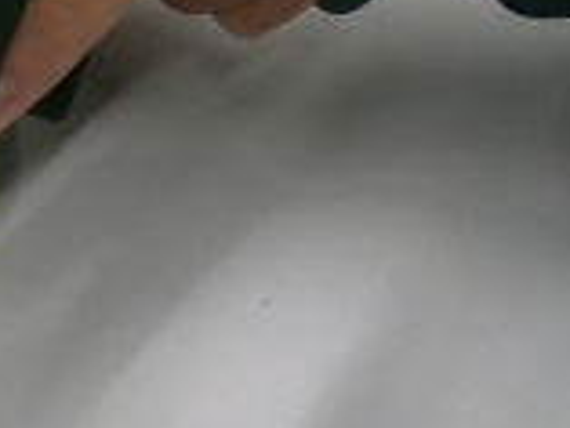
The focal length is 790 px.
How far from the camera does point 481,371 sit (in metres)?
0.17

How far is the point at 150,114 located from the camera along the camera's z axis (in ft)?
0.62

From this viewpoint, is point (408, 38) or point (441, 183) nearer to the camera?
point (441, 183)

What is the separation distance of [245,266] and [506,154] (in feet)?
0.24

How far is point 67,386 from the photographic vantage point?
14.4 cm

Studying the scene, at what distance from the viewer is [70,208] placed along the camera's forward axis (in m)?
0.17

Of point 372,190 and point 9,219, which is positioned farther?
point 372,190

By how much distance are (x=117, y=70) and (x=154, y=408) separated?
90 millimetres

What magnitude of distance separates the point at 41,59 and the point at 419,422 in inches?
3.83

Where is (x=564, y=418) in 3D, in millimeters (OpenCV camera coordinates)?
(54, 41, 163)

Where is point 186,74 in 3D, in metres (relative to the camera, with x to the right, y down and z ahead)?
(-0.025, -0.035, 0.199)

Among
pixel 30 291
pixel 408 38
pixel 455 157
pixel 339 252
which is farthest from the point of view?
pixel 408 38

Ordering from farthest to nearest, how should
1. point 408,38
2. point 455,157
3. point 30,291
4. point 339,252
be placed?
point 408,38 → point 455,157 → point 339,252 → point 30,291

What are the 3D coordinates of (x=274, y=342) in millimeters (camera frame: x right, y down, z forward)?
(-3, 26, 159)

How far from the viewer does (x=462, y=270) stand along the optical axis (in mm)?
180

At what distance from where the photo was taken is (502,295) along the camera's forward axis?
0.18m

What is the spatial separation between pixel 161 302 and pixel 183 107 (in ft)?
0.18

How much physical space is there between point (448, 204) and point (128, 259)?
7.5 centimetres

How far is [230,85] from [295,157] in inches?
1.05

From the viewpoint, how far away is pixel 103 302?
15.7cm

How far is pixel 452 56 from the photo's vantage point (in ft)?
0.72

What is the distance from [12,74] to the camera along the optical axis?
117mm
